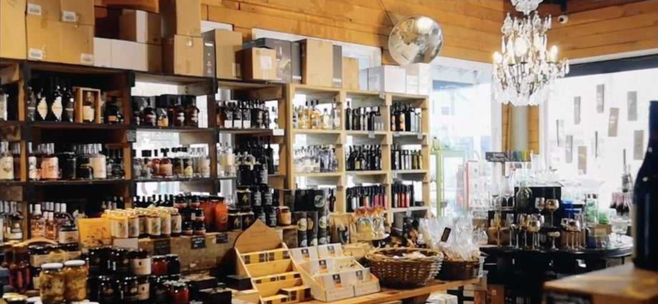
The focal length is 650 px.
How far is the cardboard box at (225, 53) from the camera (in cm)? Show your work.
Edges: (222, 29), (222, 78)
True span: about 34.6 cm
Span in the image = 78 - 29 = 49 px
Depth = focal length * true span / span in the image = 650 * 34.6 / 49 = 459.0 cm
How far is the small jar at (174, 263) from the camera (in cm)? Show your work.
Edges: (172, 254), (172, 275)
True span: about 8.5 cm
Span in the image = 275 - 254 = 21 px
Depth = focal length * true span / span in the image = 650 * 8.5 / 21 = 263.1 cm
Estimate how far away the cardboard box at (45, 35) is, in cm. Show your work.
Edges: (42, 16), (42, 60)
True span: about 24.9 cm
Span in the image = 60 - 16 = 44 px
Depth = focal length * true span / span in the image = 650 * 24.9 / 44 = 367.8 cm
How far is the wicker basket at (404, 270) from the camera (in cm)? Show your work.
Edges: (365, 258), (443, 258)
True span: about 36.3 cm
Span in the image = 443 - 365 = 78 px
Depth = focal length * true span / span in the image = 650 * 36.3 / 78 = 302.5 cm
